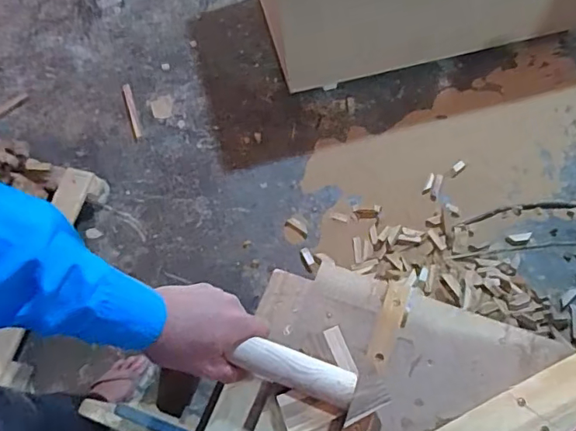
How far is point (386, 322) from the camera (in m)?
0.566
